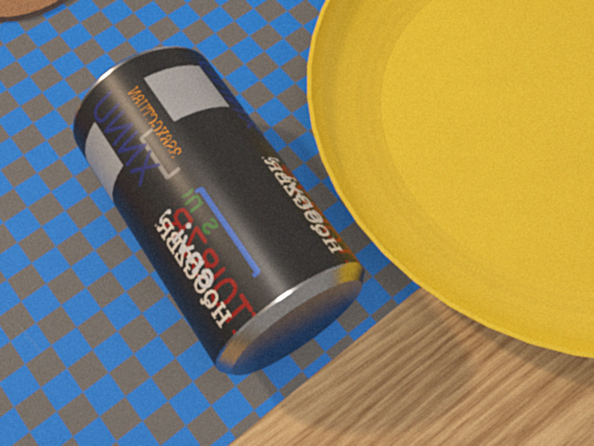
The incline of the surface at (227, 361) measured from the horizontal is 77°.
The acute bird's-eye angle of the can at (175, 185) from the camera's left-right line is 56°.
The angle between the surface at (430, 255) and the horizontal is 27°.
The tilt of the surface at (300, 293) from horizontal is 43°.
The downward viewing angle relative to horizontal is 66°.
